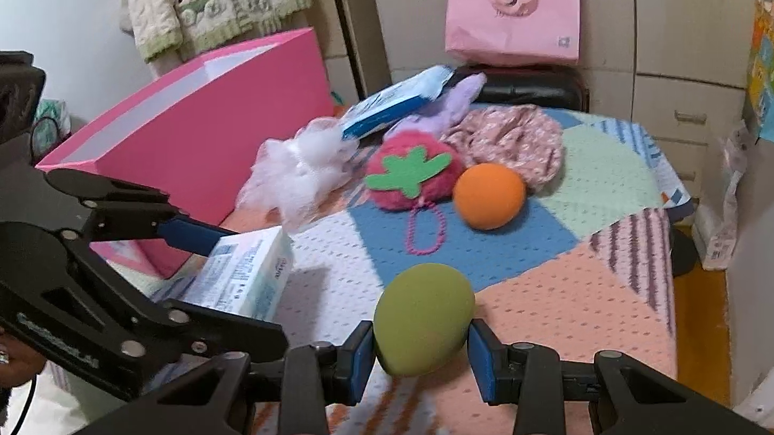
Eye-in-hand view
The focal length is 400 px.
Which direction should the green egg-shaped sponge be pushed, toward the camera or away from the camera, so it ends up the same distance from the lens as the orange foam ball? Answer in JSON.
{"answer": "away from the camera"}
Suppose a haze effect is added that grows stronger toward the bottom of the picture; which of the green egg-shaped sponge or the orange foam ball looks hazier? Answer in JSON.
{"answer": "the green egg-shaped sponge"}
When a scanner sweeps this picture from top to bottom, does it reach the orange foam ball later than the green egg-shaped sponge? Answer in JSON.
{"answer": "no"}
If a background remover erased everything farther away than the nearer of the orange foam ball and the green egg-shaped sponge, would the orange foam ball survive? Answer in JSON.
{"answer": "no"}
